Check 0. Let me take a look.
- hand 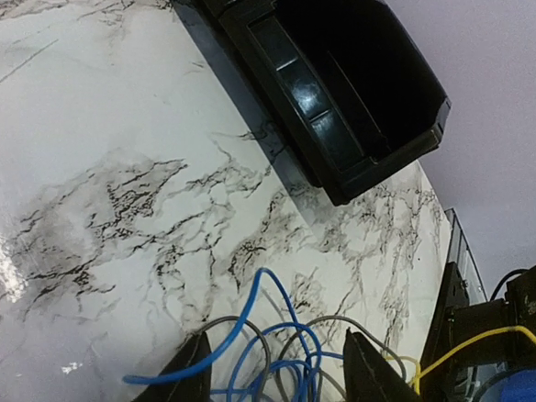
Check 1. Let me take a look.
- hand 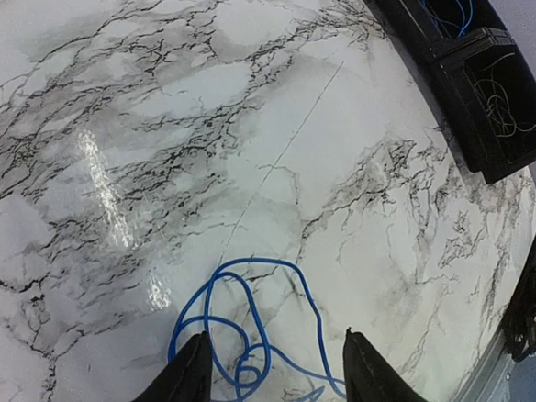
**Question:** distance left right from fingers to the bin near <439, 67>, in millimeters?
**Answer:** 145 mm to the right.

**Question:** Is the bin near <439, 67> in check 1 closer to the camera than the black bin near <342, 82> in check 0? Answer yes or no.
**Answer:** Yes.

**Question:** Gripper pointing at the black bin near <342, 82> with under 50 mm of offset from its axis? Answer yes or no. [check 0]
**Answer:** No.

